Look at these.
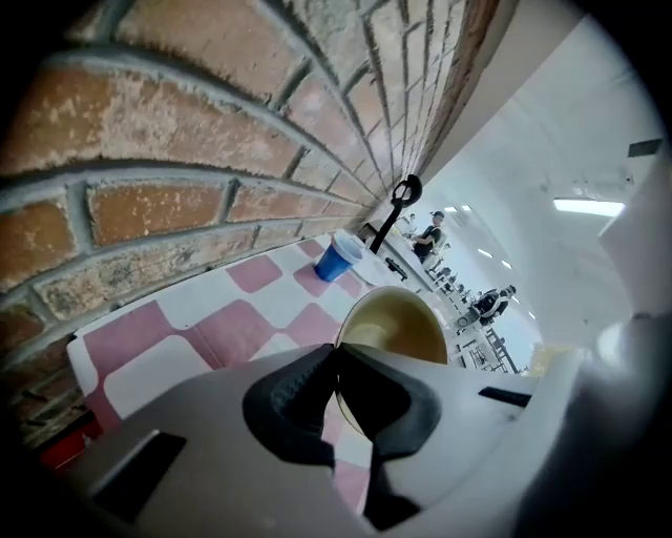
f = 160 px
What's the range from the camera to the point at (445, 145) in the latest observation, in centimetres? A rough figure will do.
Roughly 64 centimetres

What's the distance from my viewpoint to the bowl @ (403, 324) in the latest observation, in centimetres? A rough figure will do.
Roughly 14 centimetres

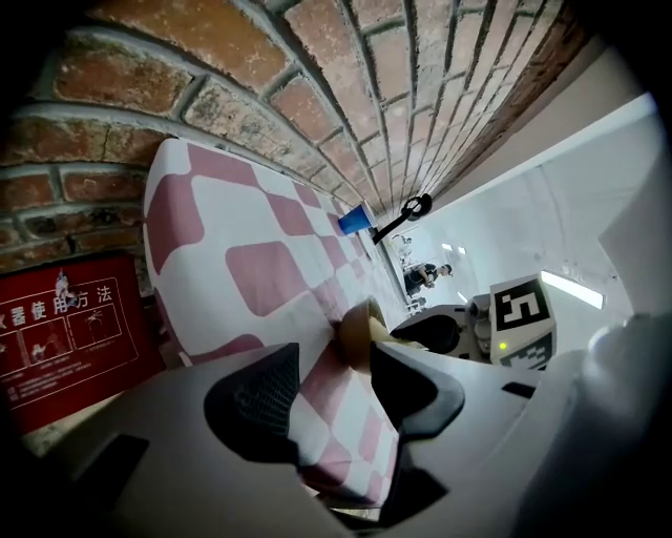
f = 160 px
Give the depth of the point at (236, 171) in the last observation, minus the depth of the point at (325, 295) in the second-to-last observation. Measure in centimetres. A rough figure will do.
-16 centimetres

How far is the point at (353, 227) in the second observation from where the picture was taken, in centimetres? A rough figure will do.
Roughly 40 centimetres

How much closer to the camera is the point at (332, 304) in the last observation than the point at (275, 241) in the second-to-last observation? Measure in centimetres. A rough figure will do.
6 centimetres

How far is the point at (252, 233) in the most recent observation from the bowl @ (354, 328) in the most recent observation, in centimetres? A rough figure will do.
Roughly 14 centimetres

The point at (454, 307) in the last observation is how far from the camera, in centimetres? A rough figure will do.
Roughly 19 centimetres

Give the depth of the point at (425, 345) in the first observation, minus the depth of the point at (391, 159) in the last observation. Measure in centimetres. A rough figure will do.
-22 centimetres

